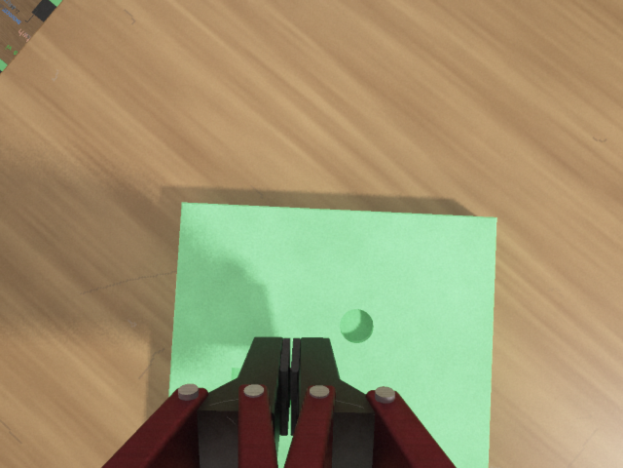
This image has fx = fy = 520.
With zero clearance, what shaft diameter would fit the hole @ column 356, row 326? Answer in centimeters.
Roughly 1.2 centimeters
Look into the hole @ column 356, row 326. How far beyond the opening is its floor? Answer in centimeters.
Roughly 0.5 centimeters
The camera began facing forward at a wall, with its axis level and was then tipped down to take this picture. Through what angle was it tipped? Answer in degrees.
Roughly 85 degrees
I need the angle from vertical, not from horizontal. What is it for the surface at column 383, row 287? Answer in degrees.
Roughly 90 degrees
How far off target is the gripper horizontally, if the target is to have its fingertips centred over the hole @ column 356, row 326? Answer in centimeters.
Roughly 2.2 centimeters
